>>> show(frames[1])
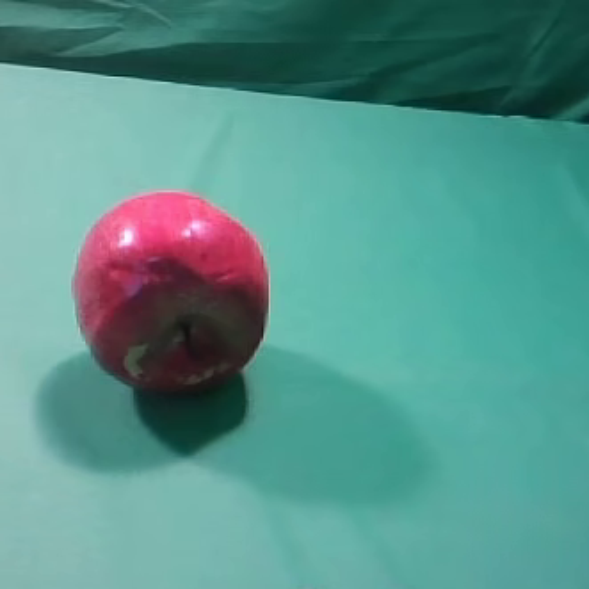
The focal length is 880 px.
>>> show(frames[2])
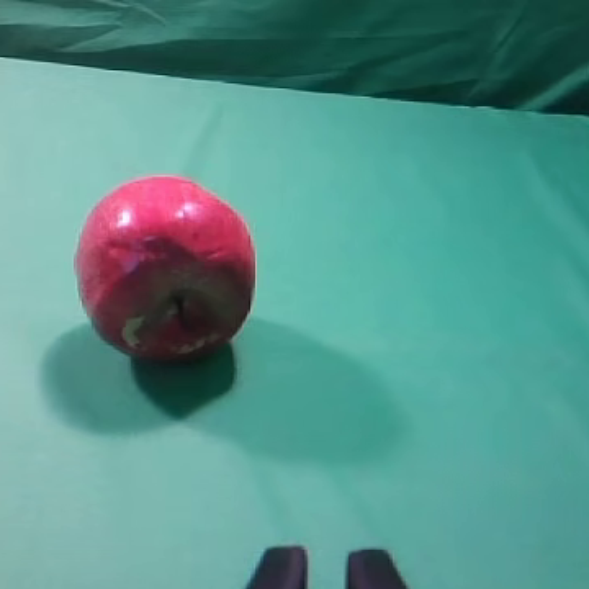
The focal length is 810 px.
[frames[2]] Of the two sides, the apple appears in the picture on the left.
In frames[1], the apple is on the left.
